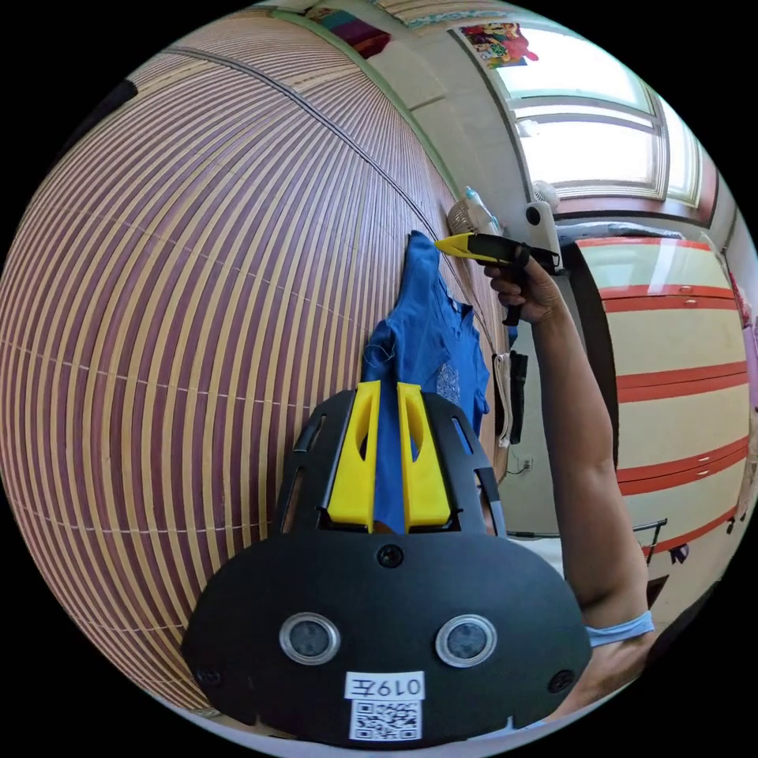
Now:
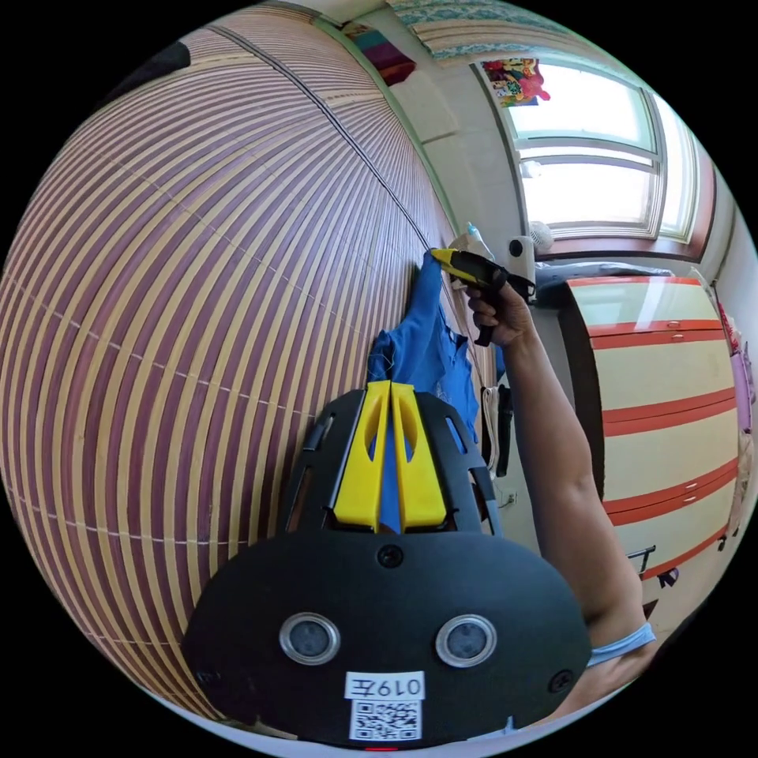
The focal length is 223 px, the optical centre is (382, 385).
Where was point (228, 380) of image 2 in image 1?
[224, 386]
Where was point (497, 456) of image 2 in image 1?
[511, 424]
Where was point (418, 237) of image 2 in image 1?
[411, 208]
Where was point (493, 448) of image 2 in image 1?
[506, 415]
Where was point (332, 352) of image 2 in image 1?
[321, 344]
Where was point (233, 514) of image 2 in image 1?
[243, 501]
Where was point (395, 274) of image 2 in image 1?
[385, 253]
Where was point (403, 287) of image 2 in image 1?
[395, 265]
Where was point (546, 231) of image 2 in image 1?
[551, 191]
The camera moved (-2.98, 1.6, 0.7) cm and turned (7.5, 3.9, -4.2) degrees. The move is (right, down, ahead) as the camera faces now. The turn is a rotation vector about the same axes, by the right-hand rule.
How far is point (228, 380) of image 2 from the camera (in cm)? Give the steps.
In image 1: (224, 386)
Lens distortion: too large to triangulate
Estimated depth ~ 14.9 cm
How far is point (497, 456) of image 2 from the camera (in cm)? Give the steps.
In image 1: (511, 424)
Lens distortion: too large to triangulate
Estimated depth ~ 143.0 cm
